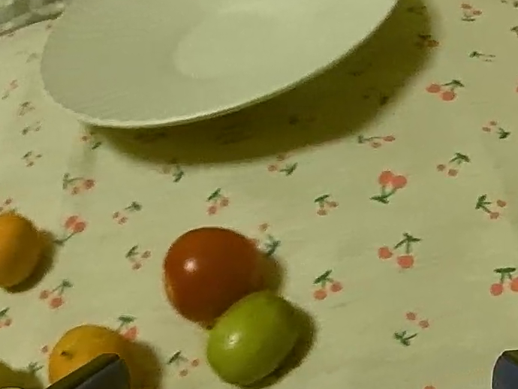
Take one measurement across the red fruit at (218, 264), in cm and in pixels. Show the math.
Physical size ≈ 3.8 cm
Edge pixels: (168, 298), (252, 242)
Size in the image = √((252 − 168)² + (298 − 242)²) = 101 px
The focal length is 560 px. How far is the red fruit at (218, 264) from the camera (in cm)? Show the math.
Depth = focal length × physical size ÷ size in the image = 560 × 3.8 ÷ 101 = 21.1 cm
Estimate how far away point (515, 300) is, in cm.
19.7
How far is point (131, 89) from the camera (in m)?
0.287
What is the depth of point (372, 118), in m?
0.268
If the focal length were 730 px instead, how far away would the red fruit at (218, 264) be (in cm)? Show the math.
Depth = focal length × physical size ÷ size in the image = 730 × 3.8 ÷ 101 = 27.5 cm
